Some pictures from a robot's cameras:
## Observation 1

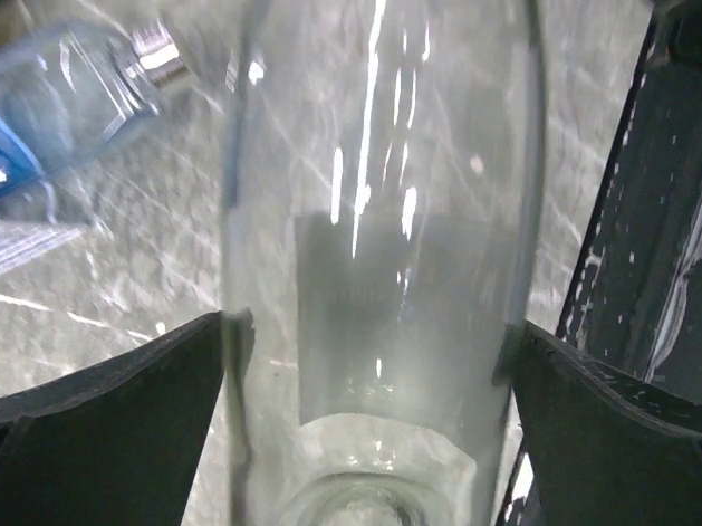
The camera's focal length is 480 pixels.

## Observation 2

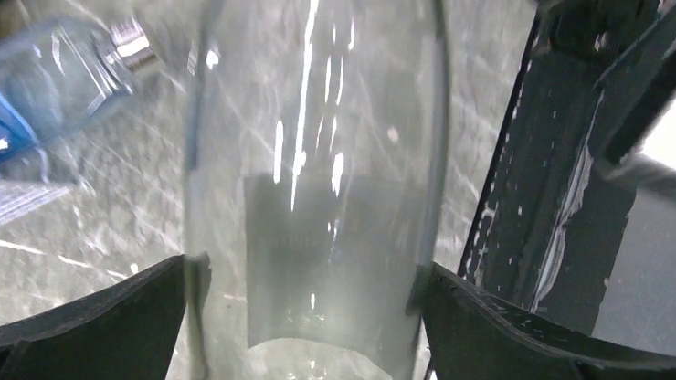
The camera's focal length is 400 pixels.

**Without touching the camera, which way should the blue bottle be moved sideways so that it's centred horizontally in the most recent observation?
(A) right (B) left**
A

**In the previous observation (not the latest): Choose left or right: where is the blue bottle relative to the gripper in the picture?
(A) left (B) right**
A

